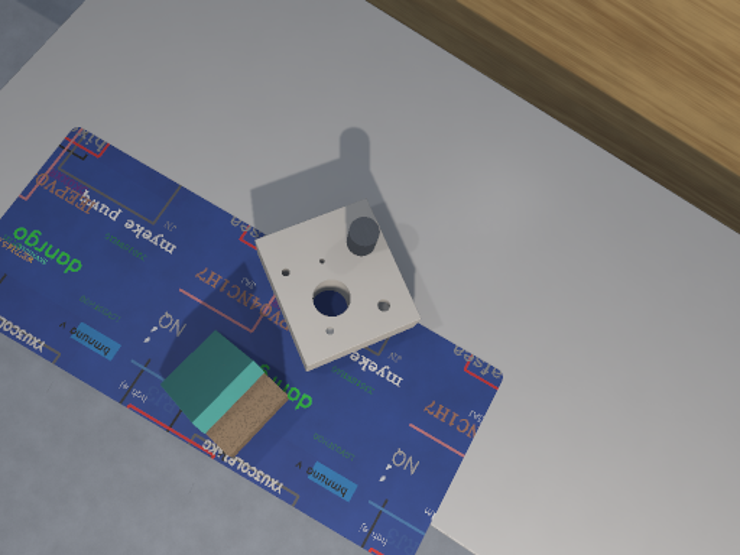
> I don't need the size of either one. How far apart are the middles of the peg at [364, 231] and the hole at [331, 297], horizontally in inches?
2.9
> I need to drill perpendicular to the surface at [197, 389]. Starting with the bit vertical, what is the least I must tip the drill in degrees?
49
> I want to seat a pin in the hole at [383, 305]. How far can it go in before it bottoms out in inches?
0.5
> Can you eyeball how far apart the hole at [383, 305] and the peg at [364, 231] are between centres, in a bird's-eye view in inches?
3.1
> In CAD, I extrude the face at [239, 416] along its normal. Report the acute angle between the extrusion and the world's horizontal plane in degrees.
90
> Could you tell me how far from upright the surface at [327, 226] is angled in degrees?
90
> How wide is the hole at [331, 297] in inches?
1.7
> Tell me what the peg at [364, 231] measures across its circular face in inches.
1.3
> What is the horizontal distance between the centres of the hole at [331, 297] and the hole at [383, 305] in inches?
2.3
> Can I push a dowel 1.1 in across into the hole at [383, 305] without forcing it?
No.
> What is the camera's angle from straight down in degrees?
16
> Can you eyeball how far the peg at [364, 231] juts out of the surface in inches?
1.5
